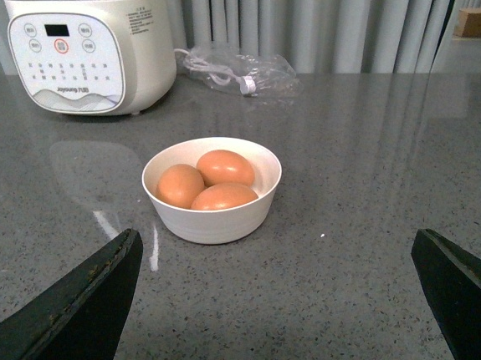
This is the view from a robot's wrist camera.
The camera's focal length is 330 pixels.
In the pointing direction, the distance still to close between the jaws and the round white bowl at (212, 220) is 113 mm.
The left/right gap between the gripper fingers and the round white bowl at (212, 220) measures 32 mm left.
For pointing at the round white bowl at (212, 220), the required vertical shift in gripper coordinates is down.
